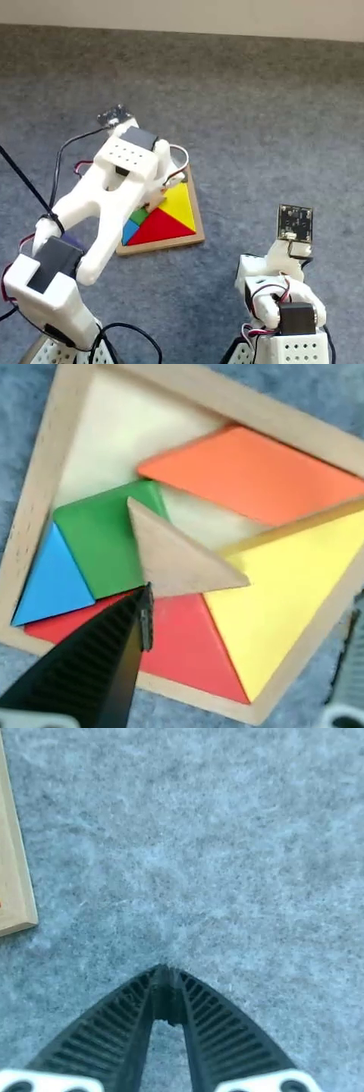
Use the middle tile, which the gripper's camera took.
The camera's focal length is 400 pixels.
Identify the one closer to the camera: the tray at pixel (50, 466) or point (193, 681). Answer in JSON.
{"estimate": "tray at pixel (50, 466)"}

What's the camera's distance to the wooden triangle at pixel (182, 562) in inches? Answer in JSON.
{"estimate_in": 5.0}

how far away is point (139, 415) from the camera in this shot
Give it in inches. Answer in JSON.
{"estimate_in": 4.9}

